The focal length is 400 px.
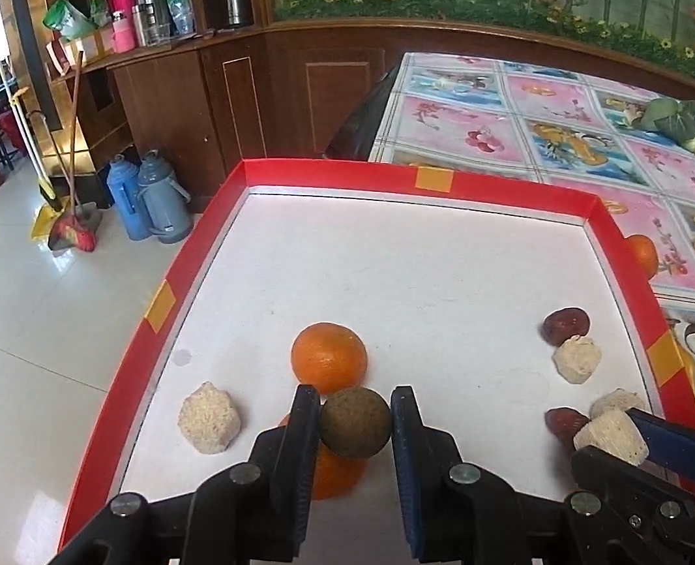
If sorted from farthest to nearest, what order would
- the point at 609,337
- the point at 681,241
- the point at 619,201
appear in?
the point at 619,201
the point at 681,241
the point at 609,337

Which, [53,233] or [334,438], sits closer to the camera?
[334,438]

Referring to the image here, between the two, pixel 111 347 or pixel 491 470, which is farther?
pixel 111 347

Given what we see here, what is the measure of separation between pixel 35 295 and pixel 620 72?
2.390 m

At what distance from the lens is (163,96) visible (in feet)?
4.093

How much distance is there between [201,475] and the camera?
0.141 metres

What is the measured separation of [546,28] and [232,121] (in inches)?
45.45

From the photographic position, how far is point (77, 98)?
1346 millimetres

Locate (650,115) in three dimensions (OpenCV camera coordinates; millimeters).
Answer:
(423, -238, 409)

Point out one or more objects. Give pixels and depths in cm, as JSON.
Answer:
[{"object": "brown-green round fruit", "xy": [354, 424], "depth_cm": 10.8}, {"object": "red-walled tray", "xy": [523, 192], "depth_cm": 25.4}]

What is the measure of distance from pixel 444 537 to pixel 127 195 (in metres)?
1.633

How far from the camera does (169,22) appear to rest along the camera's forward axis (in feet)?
4.024

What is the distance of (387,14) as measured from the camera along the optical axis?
110.9cm

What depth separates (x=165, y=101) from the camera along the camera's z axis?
4.150 ft

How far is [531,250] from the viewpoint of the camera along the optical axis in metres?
0.239

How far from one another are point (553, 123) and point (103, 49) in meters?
1.725

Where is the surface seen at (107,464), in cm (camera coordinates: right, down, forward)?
(-9.7, 7.2, 12.9)

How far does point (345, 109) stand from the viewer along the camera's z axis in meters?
1.345
